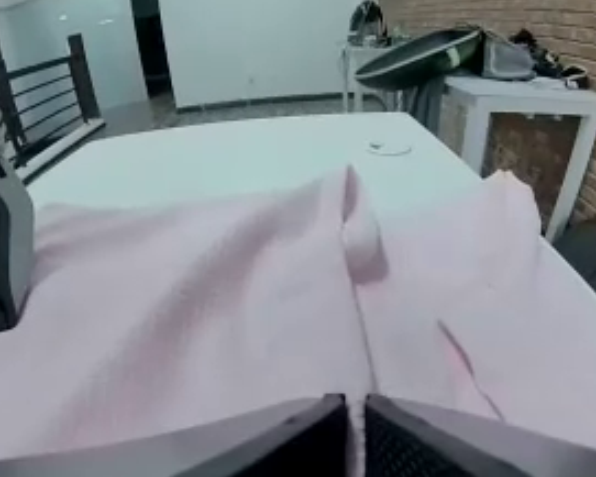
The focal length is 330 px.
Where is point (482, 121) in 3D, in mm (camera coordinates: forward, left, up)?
(886, -558, 365)

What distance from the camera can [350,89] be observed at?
3.343 m

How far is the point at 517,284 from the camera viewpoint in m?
0.170

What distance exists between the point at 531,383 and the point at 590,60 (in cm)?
144.8

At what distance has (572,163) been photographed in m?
1.004

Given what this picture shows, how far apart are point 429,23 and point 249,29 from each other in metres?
2.341

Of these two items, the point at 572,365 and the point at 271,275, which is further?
the point at 271,275

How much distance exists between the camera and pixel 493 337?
5.85 inches

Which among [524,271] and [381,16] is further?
[381,16]

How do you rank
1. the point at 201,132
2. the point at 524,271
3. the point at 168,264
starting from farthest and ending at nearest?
the point at 201,132
the point at 168,264
the point at 524,271

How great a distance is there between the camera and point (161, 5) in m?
3.474

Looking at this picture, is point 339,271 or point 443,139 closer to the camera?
point 339,271

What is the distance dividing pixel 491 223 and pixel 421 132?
0.974 ft

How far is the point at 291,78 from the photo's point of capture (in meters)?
3.995

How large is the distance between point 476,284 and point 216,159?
367 mm

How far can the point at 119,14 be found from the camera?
3794 millimetres

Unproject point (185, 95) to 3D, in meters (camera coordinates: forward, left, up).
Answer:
(4.120, 1.494, 1.846)

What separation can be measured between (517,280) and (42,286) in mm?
317

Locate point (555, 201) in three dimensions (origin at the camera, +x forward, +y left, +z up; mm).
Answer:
(1182, -1116, 169)

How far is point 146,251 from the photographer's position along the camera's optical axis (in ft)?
0.787

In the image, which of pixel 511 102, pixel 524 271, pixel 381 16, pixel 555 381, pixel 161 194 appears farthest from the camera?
pixel 381 16

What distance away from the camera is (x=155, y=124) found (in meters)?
4.027

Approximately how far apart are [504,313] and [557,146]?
4.730 feet
